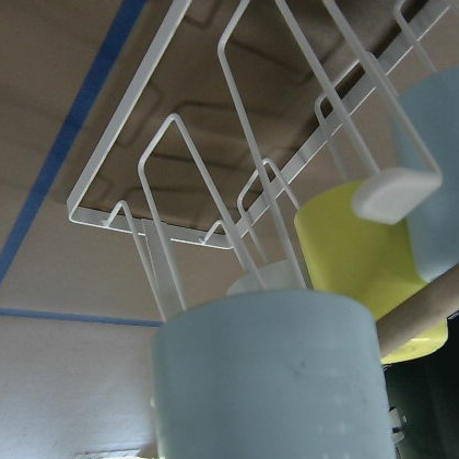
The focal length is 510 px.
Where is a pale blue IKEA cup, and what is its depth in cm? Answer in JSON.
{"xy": [273, 426], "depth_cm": 9.8}
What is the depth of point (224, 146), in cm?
32.6
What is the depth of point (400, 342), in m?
0.190
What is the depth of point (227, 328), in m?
0.106
